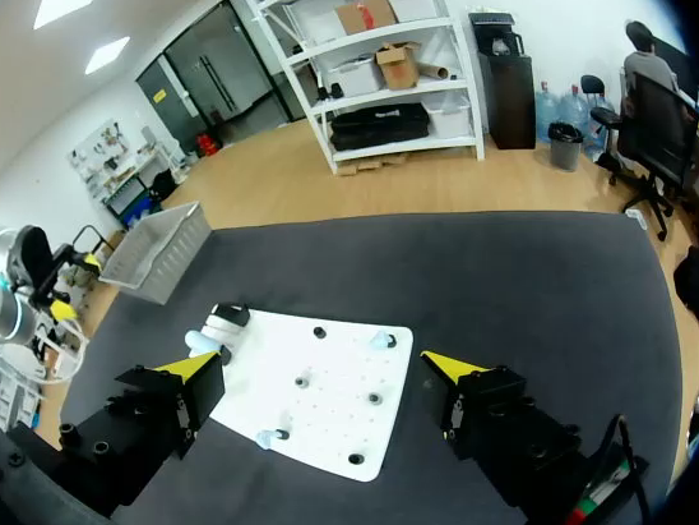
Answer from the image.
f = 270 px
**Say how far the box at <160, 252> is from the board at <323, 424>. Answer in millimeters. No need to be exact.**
435

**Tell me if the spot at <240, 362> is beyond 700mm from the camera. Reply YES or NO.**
NO

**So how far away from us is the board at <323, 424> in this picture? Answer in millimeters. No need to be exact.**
229

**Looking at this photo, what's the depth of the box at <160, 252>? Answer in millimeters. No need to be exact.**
431

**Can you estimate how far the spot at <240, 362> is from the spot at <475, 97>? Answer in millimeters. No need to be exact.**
1798

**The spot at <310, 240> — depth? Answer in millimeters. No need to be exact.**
425

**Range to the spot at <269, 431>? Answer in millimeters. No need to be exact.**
218

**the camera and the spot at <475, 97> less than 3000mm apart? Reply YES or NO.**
YES

